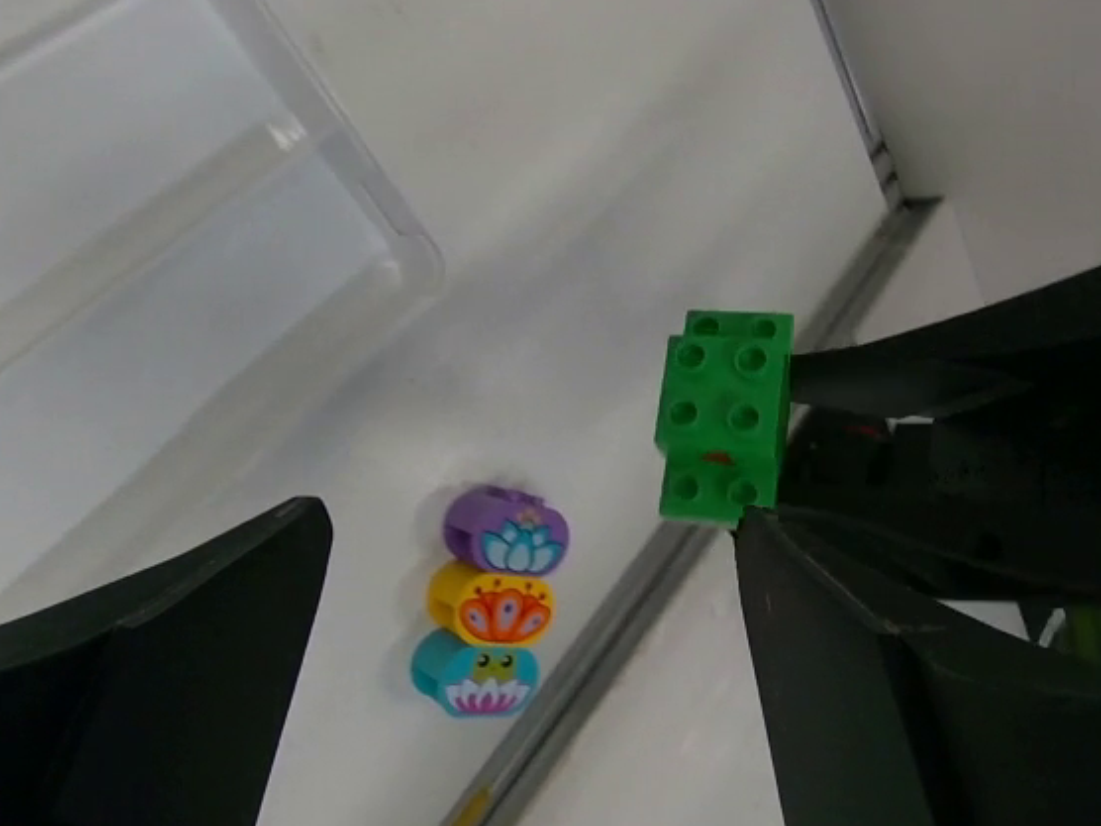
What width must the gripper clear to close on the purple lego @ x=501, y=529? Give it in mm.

Around 44 millimeters, I'd say.

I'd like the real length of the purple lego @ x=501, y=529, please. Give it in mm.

That's around 68 millimeters.

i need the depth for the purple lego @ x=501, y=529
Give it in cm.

40.4 centimeters, roughly.

